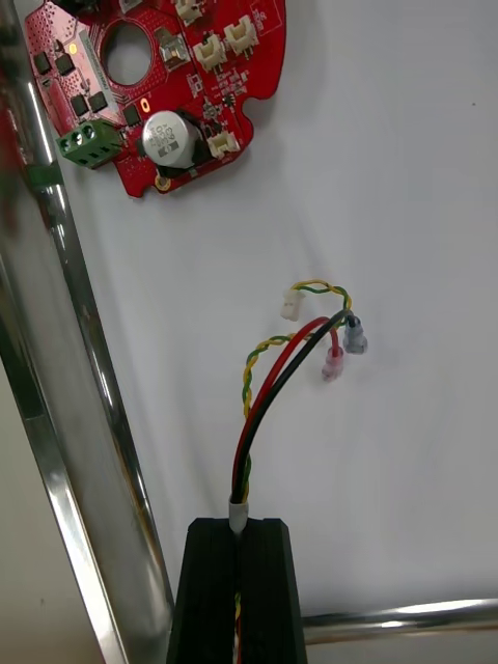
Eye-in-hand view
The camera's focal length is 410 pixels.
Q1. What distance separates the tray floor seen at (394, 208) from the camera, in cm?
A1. Roughly 14.7 cm.

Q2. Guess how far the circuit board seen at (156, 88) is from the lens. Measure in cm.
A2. Roughly 13.7 cm.

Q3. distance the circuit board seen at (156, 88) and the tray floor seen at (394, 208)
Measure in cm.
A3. Roughly 9.2 cm.

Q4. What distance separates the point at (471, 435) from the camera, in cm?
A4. Roughly 16.3 cm.

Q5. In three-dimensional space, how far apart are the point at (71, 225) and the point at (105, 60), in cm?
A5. Roughly 5.9 cm.

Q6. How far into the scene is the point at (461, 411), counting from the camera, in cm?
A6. Roughly 16.1 cm.

